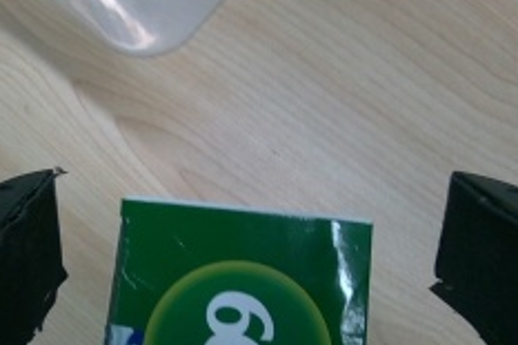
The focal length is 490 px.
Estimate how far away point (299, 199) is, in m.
0.222
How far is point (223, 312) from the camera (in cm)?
13.6
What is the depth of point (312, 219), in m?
0.139
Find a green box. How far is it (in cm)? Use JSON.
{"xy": [236, 337], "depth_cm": 13.5}
